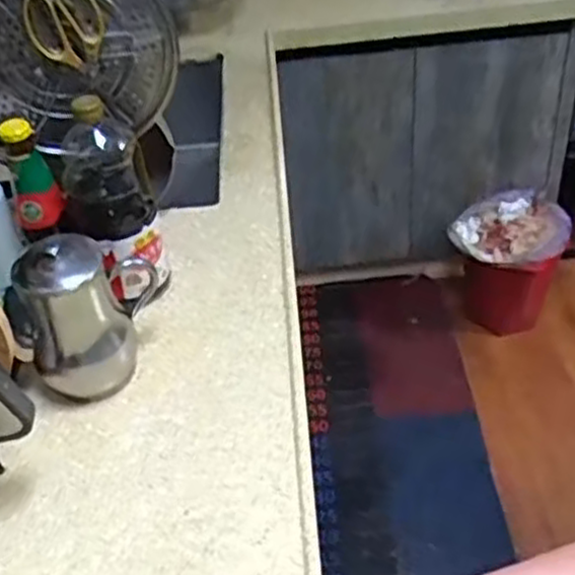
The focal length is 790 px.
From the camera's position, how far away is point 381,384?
2.074 meters

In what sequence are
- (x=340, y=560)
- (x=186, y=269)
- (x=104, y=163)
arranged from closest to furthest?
(x=104, y=163), (x=186, y=269), (x=340, y=560)

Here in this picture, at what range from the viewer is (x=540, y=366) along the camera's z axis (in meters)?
1.873

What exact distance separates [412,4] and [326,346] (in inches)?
35.23

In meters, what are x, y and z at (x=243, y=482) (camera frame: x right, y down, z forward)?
(-0.047, 0.207, 0.844)

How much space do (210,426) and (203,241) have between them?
350 millimetres

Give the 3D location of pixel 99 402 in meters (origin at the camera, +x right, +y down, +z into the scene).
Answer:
(-0.225, 0.137, 0.946)

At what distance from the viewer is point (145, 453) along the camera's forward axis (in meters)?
0.882

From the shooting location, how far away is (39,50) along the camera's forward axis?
1007 mm

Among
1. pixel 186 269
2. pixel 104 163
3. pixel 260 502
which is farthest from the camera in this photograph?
pixel 186 269

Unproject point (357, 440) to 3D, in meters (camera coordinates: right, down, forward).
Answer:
(0.154, 0.338, 1.753)

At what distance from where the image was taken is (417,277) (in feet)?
7.149

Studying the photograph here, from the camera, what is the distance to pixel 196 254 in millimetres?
1139

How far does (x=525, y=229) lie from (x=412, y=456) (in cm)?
58.7

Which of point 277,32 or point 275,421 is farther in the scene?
point 277,32

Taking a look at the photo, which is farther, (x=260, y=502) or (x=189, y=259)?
(x=189, y=259)

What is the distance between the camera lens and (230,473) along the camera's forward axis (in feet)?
2.798

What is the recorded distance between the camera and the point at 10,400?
74.3cm

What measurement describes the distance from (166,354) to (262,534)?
0.279 meters

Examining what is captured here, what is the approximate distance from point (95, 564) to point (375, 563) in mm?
952

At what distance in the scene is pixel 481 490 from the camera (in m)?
1.717

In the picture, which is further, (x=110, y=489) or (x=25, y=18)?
(x=25, y=18)

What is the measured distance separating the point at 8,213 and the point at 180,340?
11.15 inches
